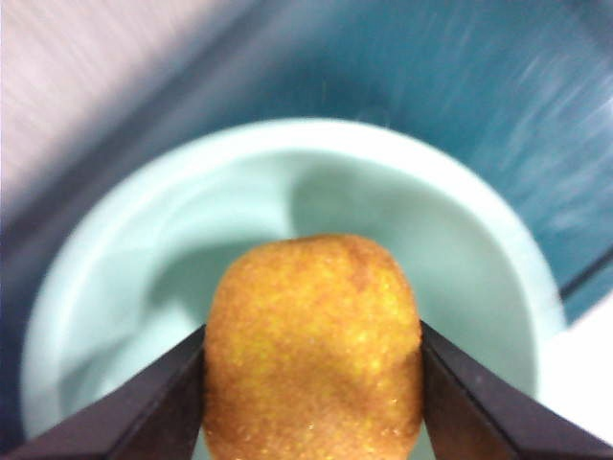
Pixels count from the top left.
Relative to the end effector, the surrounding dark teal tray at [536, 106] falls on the right.
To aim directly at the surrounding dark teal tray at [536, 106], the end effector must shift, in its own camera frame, up.
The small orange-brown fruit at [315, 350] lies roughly 3 cm from the fingertips.
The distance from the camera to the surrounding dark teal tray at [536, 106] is 16 cm.
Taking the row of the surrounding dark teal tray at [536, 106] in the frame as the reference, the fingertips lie below it.
